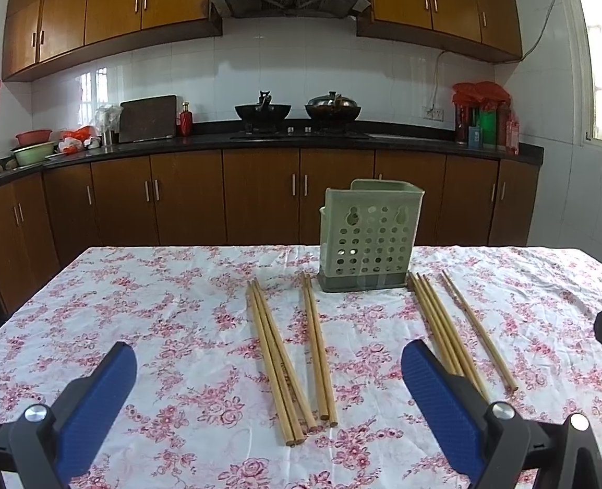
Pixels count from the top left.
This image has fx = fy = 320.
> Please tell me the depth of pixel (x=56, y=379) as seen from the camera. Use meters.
0.239 m.
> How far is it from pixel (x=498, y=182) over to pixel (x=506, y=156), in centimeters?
17.0 cm.
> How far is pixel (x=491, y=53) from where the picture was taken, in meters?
1.664 m.
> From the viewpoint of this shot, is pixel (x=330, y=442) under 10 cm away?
No.
